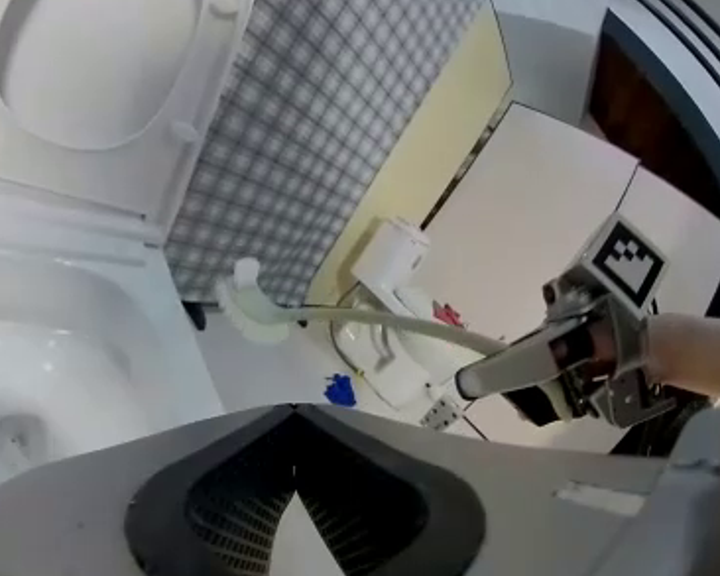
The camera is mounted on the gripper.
**Question:** Which is the closer of the two, the spot at pixel [52, 374] or the spot at pixel [307, 246]?
A. the spot at pixel [52, 374]
B. the spot at pixel [307, 246]
**Answer:** A

**Question:** What depth does the camera see the spot at pixel [140, 378] at?
A. 28 centimetres
B. 15 centimetres
**Answer:** A

**Question:** Is the spot at pixel [217, 258] more remote from the camera than the spot at pixel [235, 91]?
A. Yes
B. No
**Answer:** A

**Question:** distance camera the spot at pixel [370, 380]
A. 79 centimetres
B. 137 centimetres
**Answer:** B

**Question:** From the camera, how far is the spot at pixel [93, 46]?
A. 29 centimetres
B. 44 centimetres
C. 20 centimetres
**Answer:** C

**Question:** What's the straight distance from the spot at pixel [235, 91] over to the spot at pixel [370, 380]?
A. 504 centimetres
B. 124 centimetres
C. 250 centimetres
D. 1015 centimetres
**Answer:** B

**Question:** how far between the spot at pixel [307, 246] and the spot at pixel [52, 374]
A. 577 centimetres
B. 176 centimetres
C. 97 centimetres
D. 319 centimetres
**Answer:** C

**Question:** The spot at pixel [93, 46] to the spot at pixel [217, 258], how far?
A. 72 centimetres
B. 126 centimetres
**Answer:** A

